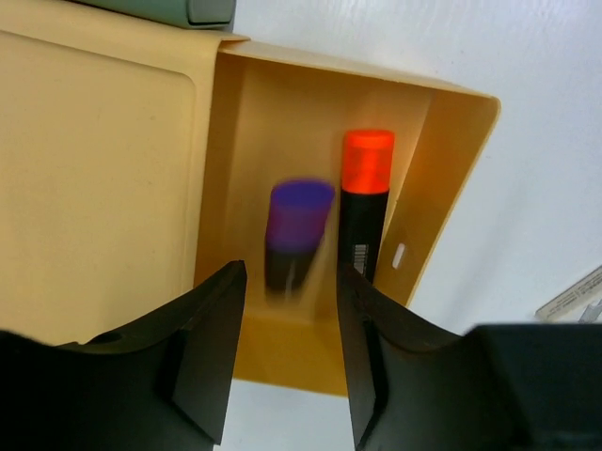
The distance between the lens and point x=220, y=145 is 20.6 centimetres.
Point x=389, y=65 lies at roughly 19.0 centimetres from the camera.
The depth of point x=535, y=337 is 3.3 centimetres.
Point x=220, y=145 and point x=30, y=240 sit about 10.2 centimetres from each other.
